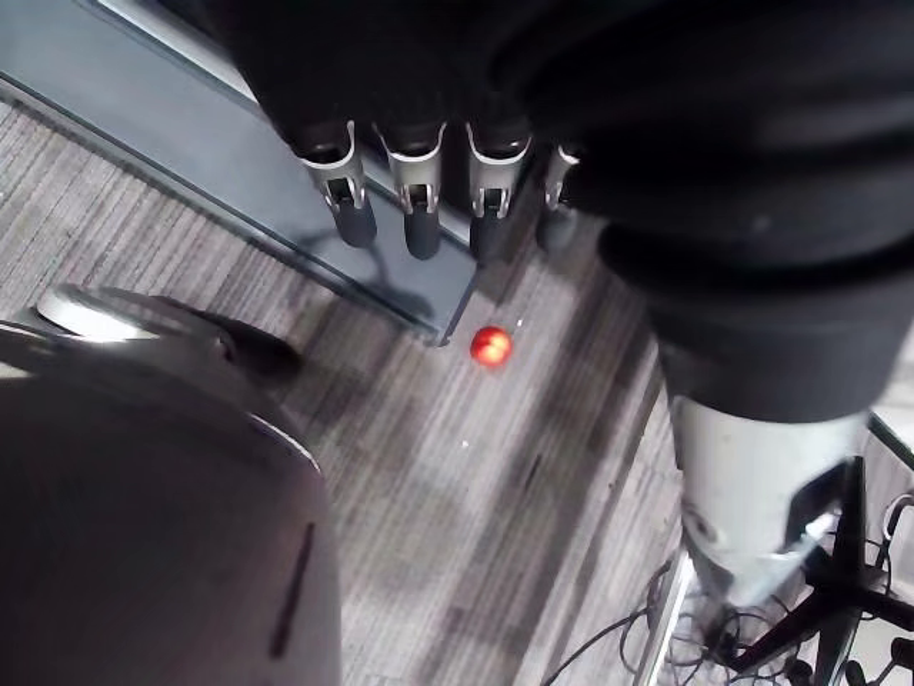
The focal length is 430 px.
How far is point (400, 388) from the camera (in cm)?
56.3
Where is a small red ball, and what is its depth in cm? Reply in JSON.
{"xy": [490, 349], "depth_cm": 56.3}
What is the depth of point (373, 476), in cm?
55.4
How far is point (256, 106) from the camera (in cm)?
39.6
